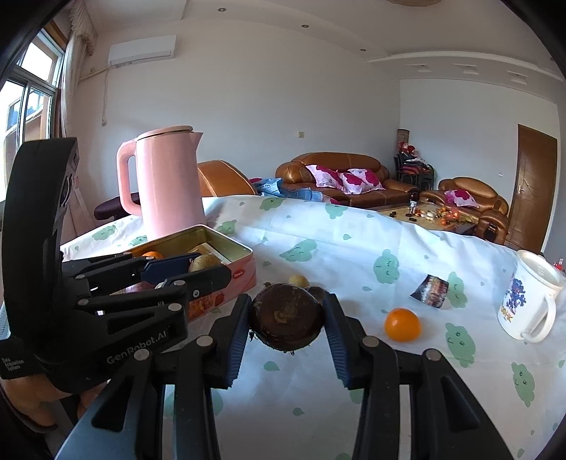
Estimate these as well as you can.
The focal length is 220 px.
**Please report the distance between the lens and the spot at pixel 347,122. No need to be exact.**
3.0 meters

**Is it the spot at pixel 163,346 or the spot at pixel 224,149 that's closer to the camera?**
the spot at pixel 163,346

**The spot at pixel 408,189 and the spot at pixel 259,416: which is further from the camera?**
the spot at pixel 408,189

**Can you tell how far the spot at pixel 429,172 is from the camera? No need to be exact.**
3.2 meters

